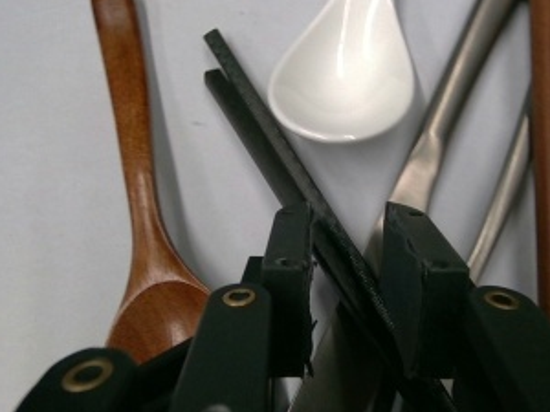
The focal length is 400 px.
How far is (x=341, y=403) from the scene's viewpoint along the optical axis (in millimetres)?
99

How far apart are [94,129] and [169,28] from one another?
0.154ft

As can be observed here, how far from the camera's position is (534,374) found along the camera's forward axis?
4.7 centimetres

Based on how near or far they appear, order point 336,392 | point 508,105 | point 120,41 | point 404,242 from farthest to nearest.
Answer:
point 120,41 > point 508,105 > point 336,392 > point 404,242

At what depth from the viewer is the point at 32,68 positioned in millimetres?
154

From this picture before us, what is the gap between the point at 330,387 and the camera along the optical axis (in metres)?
0.100

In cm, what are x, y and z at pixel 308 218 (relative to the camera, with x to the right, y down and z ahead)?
(0.8, 0.3, 8.6)

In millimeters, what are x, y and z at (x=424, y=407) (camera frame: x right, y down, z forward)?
(31, 42, 80)

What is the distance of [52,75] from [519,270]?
6.66 inches

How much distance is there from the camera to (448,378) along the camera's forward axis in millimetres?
68

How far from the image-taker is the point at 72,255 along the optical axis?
0.415ft

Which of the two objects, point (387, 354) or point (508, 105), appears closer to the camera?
point (387, 354)

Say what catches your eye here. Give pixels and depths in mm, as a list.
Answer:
- white ceramic spoon [345, 72]: 125 mm
- wooden spoon [140, 196]: 120 mm

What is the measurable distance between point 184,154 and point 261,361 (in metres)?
0.092

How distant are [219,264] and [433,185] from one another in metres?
0.068

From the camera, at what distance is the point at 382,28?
12.7 centimetres

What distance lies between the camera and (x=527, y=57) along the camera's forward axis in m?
0.126

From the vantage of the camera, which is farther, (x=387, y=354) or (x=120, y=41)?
(x=120, y=41)
